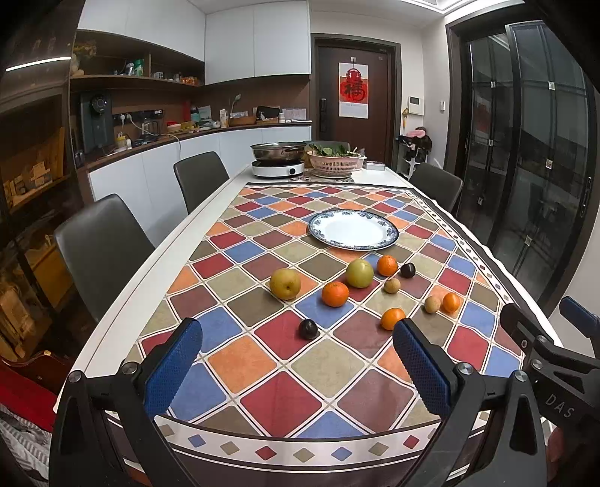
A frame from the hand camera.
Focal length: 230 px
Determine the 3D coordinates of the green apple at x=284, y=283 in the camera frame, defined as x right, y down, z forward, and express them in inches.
(-0.7, 1.6, 13.2)
